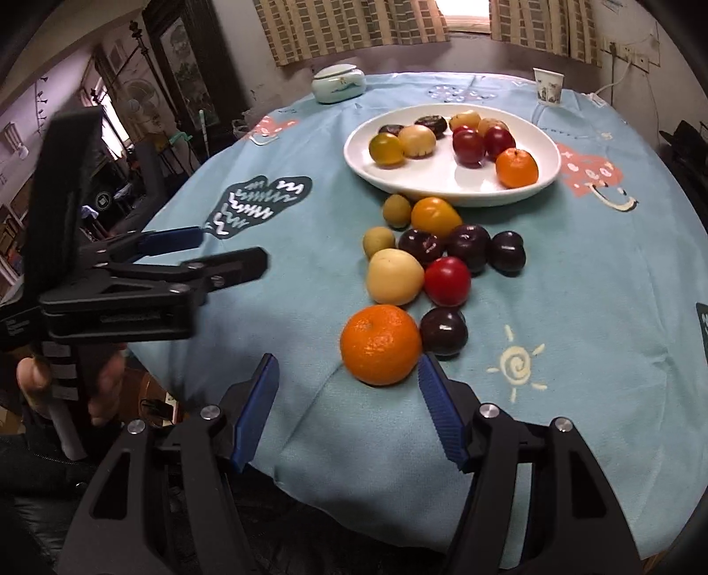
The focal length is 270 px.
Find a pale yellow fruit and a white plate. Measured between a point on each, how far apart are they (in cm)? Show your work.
Pale yellow fruit: at (394, 277), depth ≈ 16.7 cm
White plate: at (460, 182), depth ≈ 24.6 cm
Offset in the image plane ≈ 13.3 cm
Depth offset = 24.6 - 16.7 = 7.9 cm
Straight-line distance = sqrt(offset in the image plane^2 + depth offset^2) = sqrt(13.3^2 + 7.9^2) = 15.5 cm
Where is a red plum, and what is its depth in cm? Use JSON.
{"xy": [447, 281], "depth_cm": 16.1}
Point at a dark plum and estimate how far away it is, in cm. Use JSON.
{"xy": [444, 331], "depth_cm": 14.3}
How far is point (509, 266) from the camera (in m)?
0.171
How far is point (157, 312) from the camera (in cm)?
8.2
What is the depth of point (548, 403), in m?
0.118
